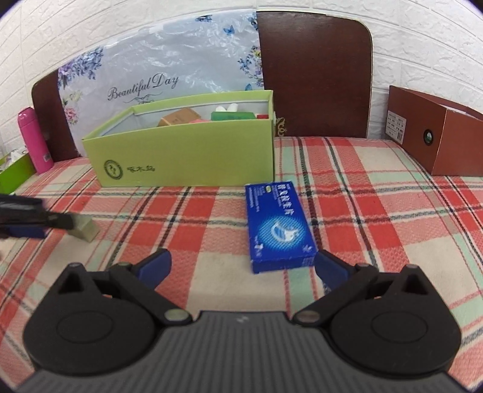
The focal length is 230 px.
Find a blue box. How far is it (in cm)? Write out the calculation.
Pixel: (279, 232)
Edges: (248, 229), (306, 221)
Size in the image = √((306 - 248)² + (229 - 221)²) = 59 px
True size ≈ 5.3 cm
Distance from the camera = focal length · true size / size in the image = 230 · 5.3 / 59 = 20.7 cm
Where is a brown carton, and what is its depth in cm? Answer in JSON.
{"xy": [426, 131], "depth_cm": 25.1}
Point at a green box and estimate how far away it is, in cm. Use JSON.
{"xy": [129, 152], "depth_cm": 26.7}
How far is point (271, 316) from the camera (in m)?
0.056
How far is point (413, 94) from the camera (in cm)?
26.5
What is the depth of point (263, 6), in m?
0.295
